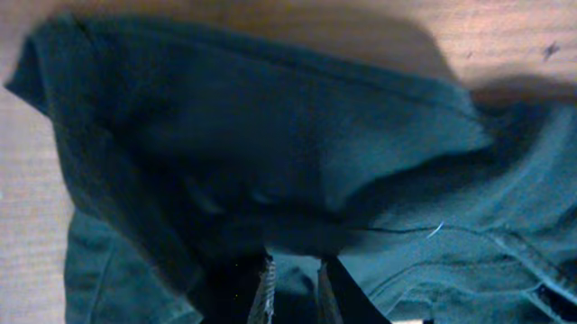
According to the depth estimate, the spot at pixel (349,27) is 94 millimeters from the camera.
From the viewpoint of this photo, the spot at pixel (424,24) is 97 millimeters away.
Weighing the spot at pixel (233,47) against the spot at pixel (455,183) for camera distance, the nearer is the spot at pixel (233,47).
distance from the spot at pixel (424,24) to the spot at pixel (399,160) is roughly 48 millimeters
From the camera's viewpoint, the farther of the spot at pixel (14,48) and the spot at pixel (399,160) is the spot at pixel (399,160).
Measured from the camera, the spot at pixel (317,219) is 114 millimeters away.
